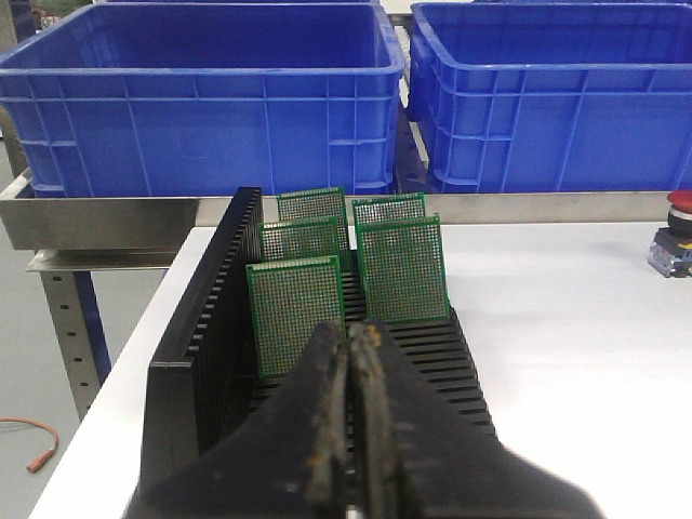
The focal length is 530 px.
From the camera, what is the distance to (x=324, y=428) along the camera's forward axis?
7.7 centimetres

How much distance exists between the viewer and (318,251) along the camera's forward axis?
403 millimetres

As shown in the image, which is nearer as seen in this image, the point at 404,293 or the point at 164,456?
the point at 164,456

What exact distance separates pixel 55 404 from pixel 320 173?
45.39 inches

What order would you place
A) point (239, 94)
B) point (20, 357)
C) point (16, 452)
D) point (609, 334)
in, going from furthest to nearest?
point (20, 357), point (16, 452), point (239, 94), point (609, 334)

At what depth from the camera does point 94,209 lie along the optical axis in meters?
0.598

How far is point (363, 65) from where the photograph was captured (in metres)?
0.820

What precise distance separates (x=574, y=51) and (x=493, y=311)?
548 millimetres

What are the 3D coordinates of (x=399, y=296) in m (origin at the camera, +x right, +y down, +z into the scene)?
(0.038, 0.044, 0.385)

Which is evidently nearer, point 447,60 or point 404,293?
point 404,293

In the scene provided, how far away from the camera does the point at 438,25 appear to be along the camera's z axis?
790 millimetres

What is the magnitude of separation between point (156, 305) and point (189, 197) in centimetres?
16.7

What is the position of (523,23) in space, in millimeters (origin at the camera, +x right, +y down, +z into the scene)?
(263, -315, 793)

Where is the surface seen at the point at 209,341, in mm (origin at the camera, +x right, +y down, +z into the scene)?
(-74, 57, 286)

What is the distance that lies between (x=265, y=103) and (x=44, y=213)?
0.284 metres

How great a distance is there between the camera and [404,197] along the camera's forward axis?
1.433 ft

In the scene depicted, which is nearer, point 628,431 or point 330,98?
point 628,431

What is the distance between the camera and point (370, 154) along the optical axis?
587 millimetres

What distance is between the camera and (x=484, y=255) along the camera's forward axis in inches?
21.73

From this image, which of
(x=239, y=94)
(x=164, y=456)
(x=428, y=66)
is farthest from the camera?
(x=428, y=66)

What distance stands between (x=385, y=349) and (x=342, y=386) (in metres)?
0.011

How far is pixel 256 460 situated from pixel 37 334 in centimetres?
183.1

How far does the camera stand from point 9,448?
48.45 inches
